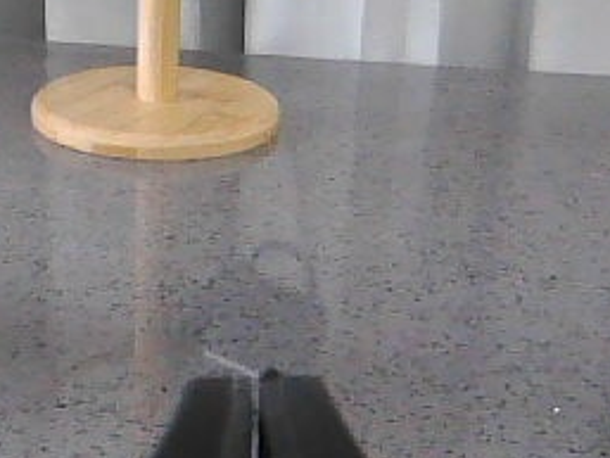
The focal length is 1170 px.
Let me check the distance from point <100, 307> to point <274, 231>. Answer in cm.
approx. 9.9 centimeters

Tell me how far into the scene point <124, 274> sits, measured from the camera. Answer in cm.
approx. 44.8 centimeters

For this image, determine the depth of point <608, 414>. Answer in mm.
approx. 382 millimeters

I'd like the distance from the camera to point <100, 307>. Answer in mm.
approx. 423 millimeters

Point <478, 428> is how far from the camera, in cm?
approx. 36.9 centimeters

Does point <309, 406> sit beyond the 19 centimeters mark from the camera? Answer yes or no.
no

